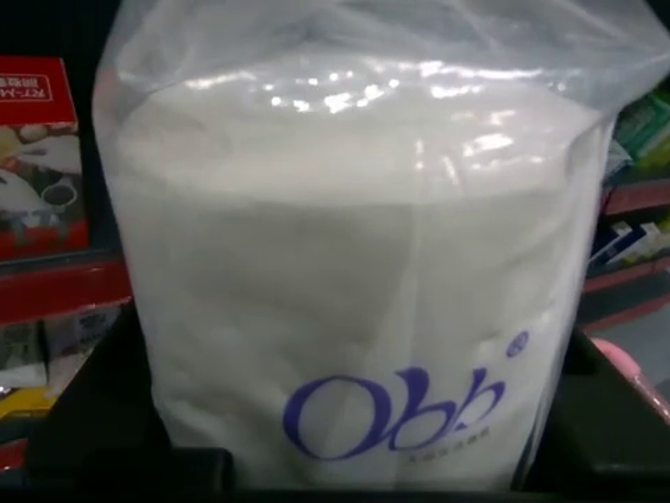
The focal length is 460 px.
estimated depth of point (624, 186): 76.1 cm
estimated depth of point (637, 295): 189.9 cm
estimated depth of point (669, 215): 124.1 cm
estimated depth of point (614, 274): 129.0 cm
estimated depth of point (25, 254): 30.5 cm
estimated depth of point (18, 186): 26.6 cm
